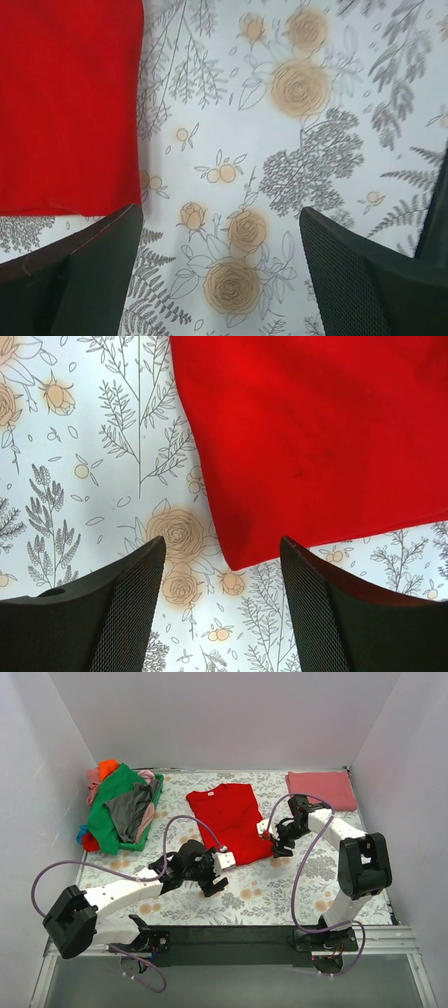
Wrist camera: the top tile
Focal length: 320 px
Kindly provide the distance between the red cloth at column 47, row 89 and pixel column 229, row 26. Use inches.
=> 5.2 inches
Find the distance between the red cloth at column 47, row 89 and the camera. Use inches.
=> 8.5 inches
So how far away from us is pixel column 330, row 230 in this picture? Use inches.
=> 4.3 inches
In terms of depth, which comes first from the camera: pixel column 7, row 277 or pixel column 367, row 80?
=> pixel column 7, row 277
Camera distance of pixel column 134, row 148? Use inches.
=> 8.5 inches
